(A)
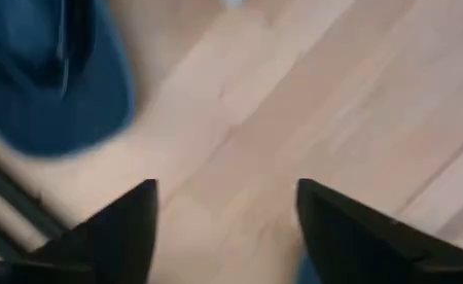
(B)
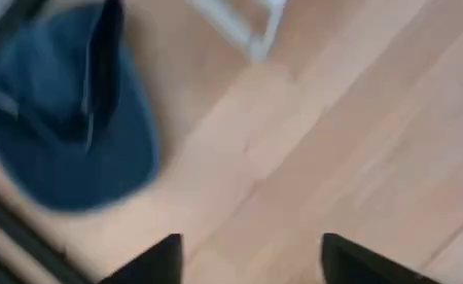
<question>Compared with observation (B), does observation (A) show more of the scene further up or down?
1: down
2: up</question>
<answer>1: down</answer>
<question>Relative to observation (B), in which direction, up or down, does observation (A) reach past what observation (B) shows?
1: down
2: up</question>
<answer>1: down</answer>
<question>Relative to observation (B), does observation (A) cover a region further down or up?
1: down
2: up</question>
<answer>1: down</answer>
